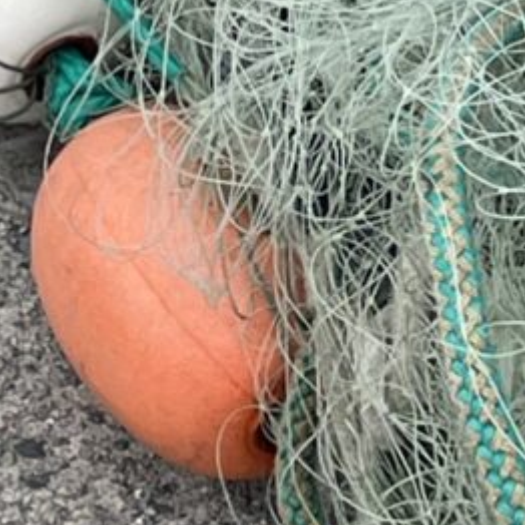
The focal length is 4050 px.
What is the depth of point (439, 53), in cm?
132.5
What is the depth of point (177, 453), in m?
1.349
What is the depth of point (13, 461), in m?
1.390
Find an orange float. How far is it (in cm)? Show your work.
Location: (155, 295)
Edge pixels: (85, 127), (237, 475)
Size in the image = sqrt((237 - 85)^2 + (475 - 127)^2) = 380 px
Real size ≈ 12.6 cm
Depth = focal length * real size / size in the image = 4050 * 12.6 / 380 = 134.3 cm
